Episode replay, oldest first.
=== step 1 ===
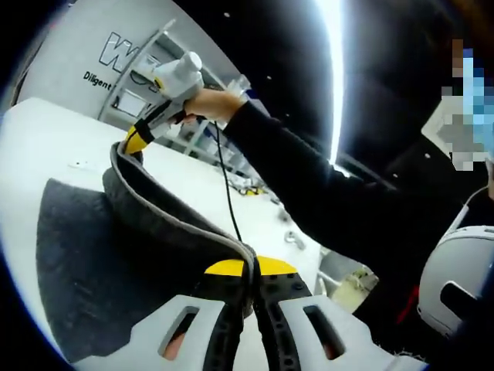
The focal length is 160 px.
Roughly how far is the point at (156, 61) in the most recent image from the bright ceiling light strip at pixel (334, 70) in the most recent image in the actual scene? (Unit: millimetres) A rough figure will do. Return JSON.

{"value_mm": 2254}

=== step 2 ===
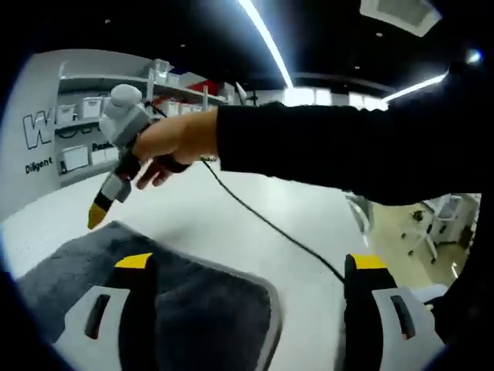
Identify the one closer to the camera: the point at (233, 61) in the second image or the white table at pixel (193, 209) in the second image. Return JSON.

{"value": "white table at pixel (193, 209) in the second image"}

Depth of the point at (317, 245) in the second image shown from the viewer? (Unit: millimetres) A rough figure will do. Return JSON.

{"value_mm": 232}

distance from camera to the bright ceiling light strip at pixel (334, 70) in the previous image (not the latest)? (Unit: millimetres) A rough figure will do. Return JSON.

{"value_mm": 1473}

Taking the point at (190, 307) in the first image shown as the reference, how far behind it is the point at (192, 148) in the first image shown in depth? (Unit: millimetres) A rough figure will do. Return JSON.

{"value_mm": 2563}

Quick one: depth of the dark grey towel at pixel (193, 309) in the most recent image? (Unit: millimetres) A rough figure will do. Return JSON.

{"value_mm": 117}

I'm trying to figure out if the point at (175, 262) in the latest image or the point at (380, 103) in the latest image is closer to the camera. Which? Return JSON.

{"value": "point at (175, 262) in the latest image"}

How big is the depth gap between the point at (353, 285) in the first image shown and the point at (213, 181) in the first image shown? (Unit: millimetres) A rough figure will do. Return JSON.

{"value_mm": 1757}

